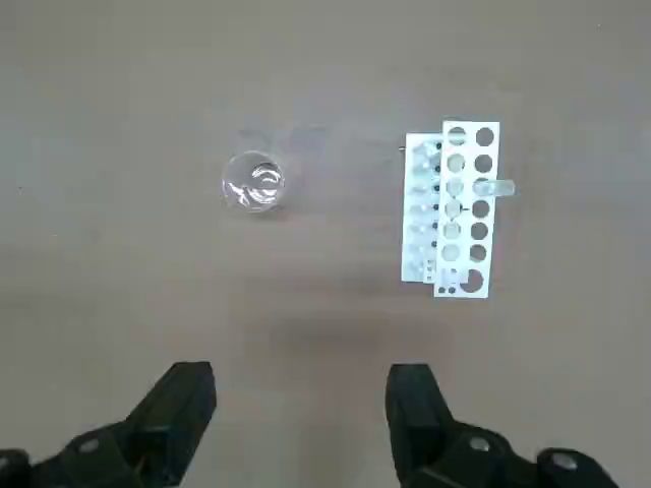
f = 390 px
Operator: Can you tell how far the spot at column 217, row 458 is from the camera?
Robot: 0.640 metres.
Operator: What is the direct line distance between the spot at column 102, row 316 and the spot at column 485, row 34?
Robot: 0.711 metres.
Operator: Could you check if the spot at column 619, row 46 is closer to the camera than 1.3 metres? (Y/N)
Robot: Y.
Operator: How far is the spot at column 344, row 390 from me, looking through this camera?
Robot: 0.624 metres.
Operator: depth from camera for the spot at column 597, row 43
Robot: 0.553 metres.
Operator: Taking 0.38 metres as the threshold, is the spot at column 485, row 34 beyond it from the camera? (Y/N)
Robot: Y.
